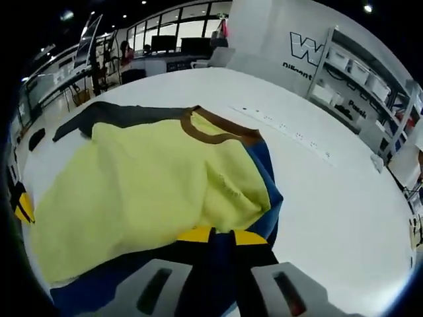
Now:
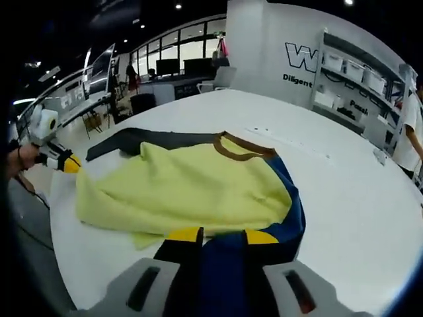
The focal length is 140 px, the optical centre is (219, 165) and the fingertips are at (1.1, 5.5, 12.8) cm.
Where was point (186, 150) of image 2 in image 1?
[146, 129]
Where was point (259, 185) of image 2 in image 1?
[232, 176]
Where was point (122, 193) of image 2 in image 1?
[74, 180]
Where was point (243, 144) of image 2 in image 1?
[219, 123]
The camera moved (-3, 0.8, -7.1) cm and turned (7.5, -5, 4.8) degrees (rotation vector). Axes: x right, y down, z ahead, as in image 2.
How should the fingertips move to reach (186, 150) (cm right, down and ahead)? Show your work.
Match in image 1: (146, 129)
Lens distortion: too large to triangulate
Estimated depth ≈ 28.9 cm
Right of the camera ≈ -7.0 cm
Down from the camera ≈ -3.1 cm
From the fingertips = (right, down, depth) − fingertips = (-7.0, -3.1, 28.9) − (1.1, 5.5, 12.8) = (-8.1, -8.6, 16.1) cm
Between the fingers? no
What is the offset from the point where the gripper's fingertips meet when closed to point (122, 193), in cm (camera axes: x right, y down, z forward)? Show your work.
Match in image 1: (74, 180)
Lens distortion: too large to triangulate
Estimated depth ≈ 19.3 cm
Right of the camera ≈ -16.6 cm
Down from the camera ≈ 4.7 cm
From the fingertips = (right, down, depth) − fingertips = (-16.6, 4.7, 19.3) − (1.1, 5.5, 12.8) = (-17.7, -0.8, 6.5) cm
Between the fingers? no
